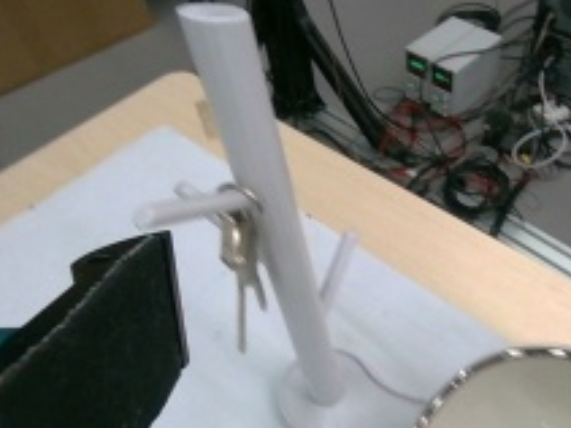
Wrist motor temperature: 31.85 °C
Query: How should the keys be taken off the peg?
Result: Slide the ring gently off the peg's end.
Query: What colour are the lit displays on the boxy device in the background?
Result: The lit displays are green.
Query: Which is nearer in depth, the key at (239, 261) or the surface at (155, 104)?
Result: key at (239, 261)
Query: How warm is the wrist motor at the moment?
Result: The wrist motor is at 31.85 °C.
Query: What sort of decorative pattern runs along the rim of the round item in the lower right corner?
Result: Beaded
